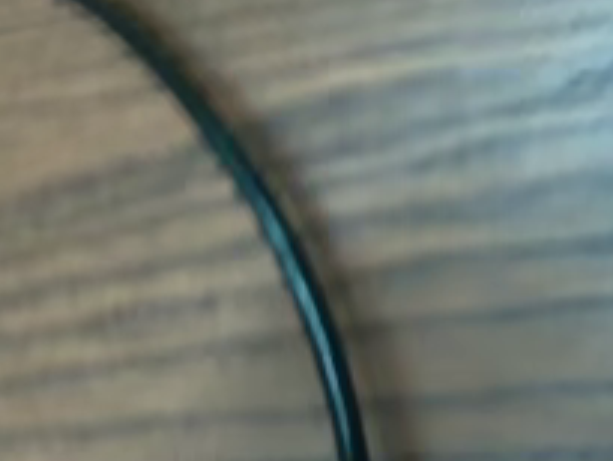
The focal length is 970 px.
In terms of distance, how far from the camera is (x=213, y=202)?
0.16 m

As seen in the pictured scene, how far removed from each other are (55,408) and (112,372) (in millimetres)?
16

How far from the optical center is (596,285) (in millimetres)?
136

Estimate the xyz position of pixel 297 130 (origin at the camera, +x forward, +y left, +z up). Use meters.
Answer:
(0.154, 0.001, 0.016)

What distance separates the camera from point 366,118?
5.85 inches

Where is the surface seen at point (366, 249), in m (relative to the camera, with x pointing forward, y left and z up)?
(0.151, -0.009, -0.003)

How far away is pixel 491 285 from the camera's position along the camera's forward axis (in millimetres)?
143

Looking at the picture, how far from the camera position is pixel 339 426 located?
0.505 feet

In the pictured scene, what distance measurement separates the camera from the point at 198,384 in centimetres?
17.0

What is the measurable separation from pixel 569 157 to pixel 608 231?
0.038 feet

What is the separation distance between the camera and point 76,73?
0.567 ft

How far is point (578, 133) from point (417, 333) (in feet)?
0.13

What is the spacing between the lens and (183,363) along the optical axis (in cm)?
17.0

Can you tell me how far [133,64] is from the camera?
0.548 ft

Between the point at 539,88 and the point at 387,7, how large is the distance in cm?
2.6

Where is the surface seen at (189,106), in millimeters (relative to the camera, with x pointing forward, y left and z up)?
(161, 19, 21)
